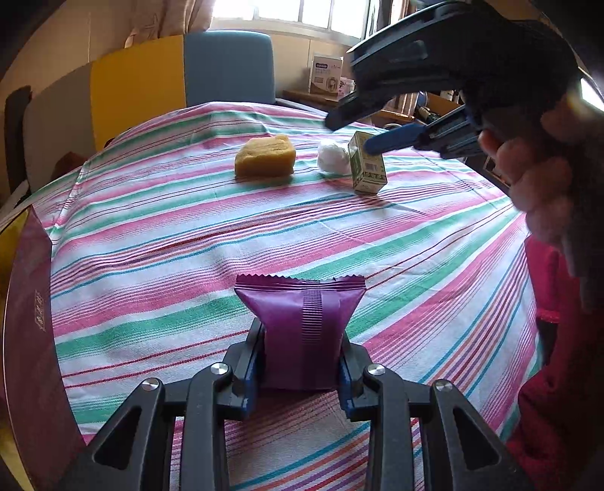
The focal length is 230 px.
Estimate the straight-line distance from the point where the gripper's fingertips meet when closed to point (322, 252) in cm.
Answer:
6.8

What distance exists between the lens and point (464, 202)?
0.298 meters

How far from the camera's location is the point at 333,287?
0.313 feet

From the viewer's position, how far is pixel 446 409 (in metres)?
0.051

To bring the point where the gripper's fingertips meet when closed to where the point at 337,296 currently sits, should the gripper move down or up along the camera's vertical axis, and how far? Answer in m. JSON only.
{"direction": "up", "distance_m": 0.022}

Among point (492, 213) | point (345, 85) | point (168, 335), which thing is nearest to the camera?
point (168, 335)

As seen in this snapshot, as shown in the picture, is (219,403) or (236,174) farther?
(236,174)

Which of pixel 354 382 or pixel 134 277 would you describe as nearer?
pixel 354 382

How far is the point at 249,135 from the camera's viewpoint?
34.8 centimetres

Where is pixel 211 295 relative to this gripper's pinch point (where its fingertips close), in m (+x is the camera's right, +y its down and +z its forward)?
(-0.053, -0.015, 0.007)

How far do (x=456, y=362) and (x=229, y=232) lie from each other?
194 millimetres

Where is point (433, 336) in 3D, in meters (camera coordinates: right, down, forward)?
(0.090, 0.048, 0.129)

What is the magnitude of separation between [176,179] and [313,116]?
363 millimetres

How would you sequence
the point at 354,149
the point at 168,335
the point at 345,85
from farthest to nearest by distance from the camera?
the point at 345,85 > the point at 354,149 > the point at 168,335

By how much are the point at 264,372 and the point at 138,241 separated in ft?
0.511

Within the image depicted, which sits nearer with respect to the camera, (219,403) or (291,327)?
(219,403)

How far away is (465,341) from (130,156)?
1.594 ft

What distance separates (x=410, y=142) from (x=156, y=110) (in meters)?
0.868

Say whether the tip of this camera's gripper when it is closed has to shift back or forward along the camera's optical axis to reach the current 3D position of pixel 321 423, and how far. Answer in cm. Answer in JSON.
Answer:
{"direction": "back", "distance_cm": 3.9}

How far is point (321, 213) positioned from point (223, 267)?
106mm

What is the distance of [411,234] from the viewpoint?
208 millimetres

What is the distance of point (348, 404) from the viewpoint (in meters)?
0.064

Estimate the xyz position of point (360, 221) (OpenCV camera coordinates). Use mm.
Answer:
(61, -41, 214)

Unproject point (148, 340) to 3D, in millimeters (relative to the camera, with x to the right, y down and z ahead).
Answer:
(-84, 44, 108)

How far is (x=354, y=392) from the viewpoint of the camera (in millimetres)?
67

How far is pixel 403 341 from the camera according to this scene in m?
0.127

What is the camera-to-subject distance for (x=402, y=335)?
12.9 centimetres
